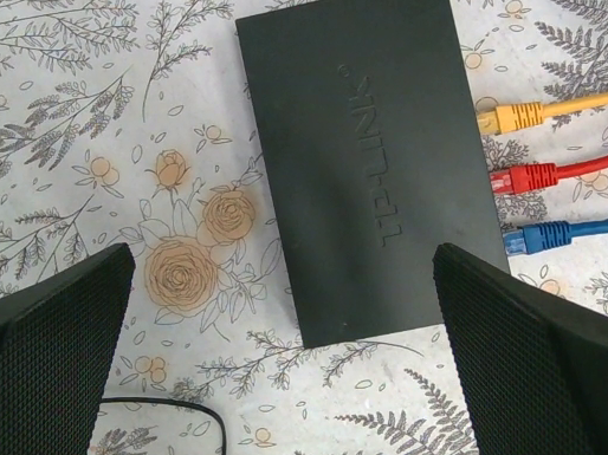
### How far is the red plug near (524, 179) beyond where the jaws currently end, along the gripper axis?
Roughly 72 millimetres ahead of the tips.

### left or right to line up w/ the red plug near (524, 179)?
Should be right.

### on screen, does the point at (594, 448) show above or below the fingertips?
The point at (594, 448) appears below the fingertips in the picture.

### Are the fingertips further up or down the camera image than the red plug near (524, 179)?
The fingertips are further down in the camera image.

